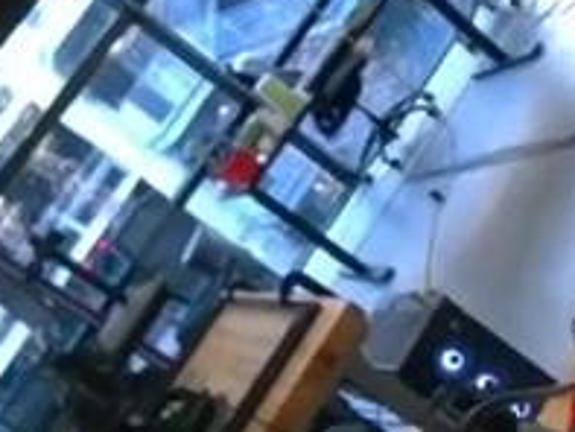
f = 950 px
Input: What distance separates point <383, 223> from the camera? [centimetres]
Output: It's 487 centimeters away.
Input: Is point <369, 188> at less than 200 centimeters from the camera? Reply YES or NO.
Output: NO
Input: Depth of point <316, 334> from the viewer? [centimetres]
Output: It's 178 centimeters away.
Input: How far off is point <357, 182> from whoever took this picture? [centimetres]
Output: The camera is 477 centimeters from point <357, 182>.
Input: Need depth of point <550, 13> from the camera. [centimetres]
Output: Around 475 centimeters.
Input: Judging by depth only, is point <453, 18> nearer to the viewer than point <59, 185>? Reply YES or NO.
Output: NO
